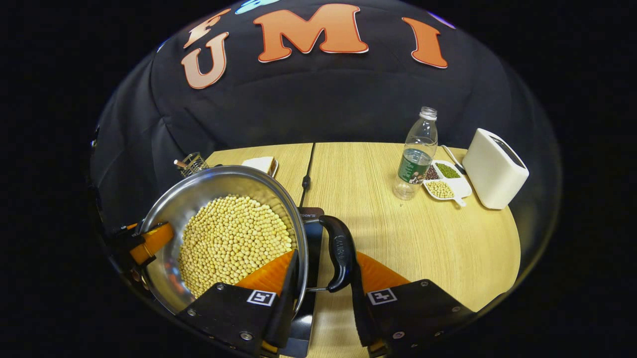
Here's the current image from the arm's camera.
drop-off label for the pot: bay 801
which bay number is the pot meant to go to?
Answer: bay 801
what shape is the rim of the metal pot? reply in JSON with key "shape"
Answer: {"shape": "round"}
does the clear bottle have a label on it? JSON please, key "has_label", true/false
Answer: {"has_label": true}
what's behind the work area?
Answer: black curtain with cutout letters on it
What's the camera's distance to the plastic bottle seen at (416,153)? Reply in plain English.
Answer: The depth is 248 mm.
